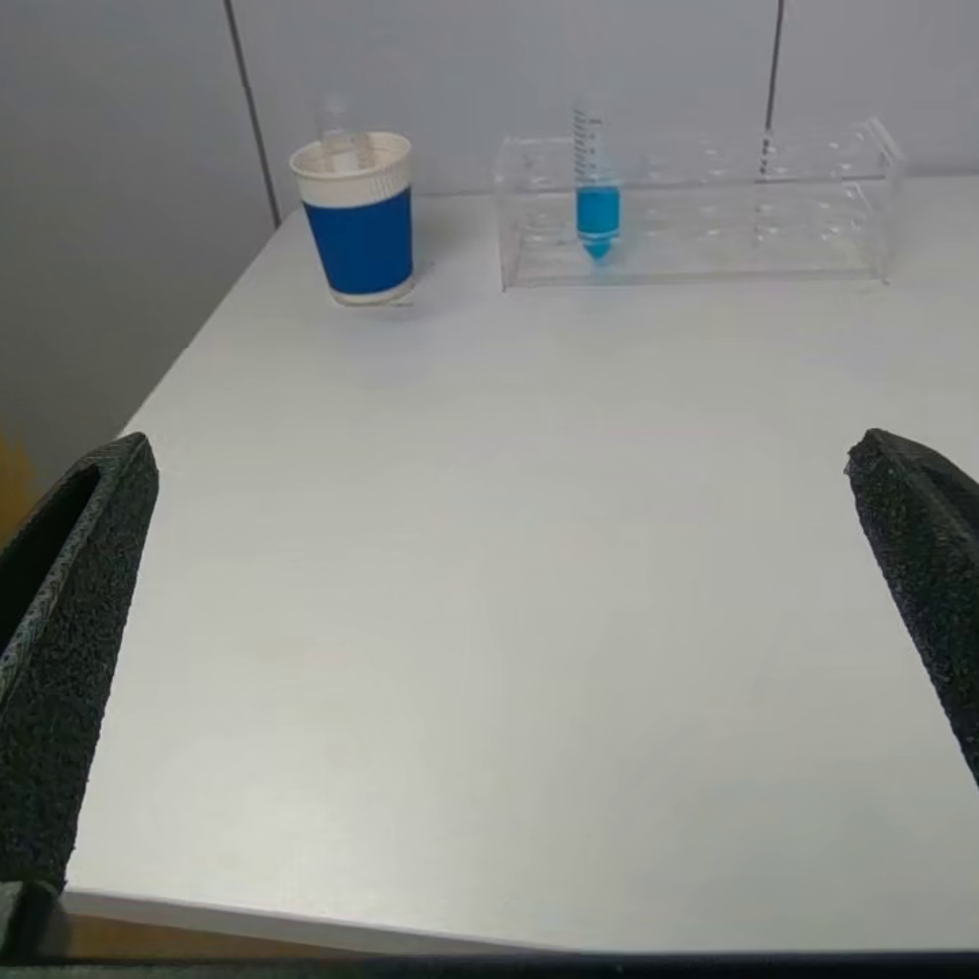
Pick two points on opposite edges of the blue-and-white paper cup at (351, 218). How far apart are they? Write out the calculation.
Physical size ≈ 6.5 cm
Edge pixels: (309, 219), (409, 217)
Size in the image = √((409 - 309)² + (219 - 217)²) = 100 px
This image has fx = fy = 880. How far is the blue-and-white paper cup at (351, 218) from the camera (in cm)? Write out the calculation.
Depth = focal length · physical size / size in the image = 880 · 6.5 / 100 = 57.2 cm
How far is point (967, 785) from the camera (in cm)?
28.1
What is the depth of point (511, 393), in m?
0.496
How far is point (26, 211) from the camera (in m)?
0.850
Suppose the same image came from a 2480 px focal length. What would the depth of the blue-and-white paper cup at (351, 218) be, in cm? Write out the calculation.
Depth = focal length · physical size / size in the image = 2480 · 6.5 / 100 = 161.2 cm
